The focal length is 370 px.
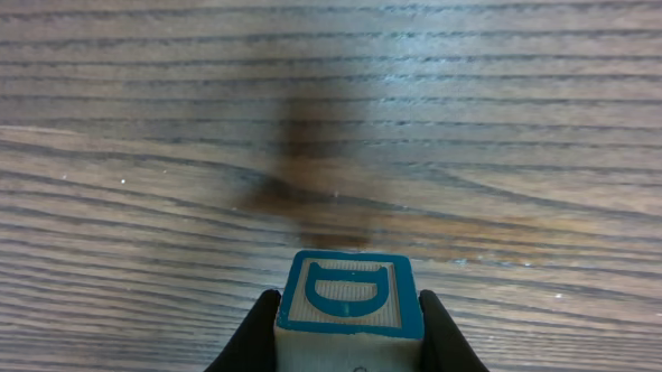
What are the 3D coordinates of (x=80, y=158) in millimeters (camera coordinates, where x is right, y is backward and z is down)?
(-83, -121, -9)

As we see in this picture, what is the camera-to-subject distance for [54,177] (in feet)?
0.400

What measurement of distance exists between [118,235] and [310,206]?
6.7cm

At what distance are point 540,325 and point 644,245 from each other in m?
0.047

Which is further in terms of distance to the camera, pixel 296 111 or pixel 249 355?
pixel 296 111

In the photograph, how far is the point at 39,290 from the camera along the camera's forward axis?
5.13 inches

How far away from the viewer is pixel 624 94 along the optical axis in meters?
0.118

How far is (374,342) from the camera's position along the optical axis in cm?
7.2

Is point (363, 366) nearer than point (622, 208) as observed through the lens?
Yes

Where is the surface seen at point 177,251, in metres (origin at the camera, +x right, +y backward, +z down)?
(-0.053, -0.128, 0.023)

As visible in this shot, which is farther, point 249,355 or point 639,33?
point 639,33

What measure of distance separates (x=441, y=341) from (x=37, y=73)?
0.139m

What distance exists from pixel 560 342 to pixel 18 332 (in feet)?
0.660

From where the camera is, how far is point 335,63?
115mm

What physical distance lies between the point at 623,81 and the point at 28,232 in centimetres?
20.7

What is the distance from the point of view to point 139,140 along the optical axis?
0.393ft

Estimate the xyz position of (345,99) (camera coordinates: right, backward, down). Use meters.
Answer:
(0.005, -0.117, -0.028)

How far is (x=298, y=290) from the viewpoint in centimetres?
8.4

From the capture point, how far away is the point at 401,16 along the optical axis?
0.113 metres

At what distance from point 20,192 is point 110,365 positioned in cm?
7.0

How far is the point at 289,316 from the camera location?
0.077 m
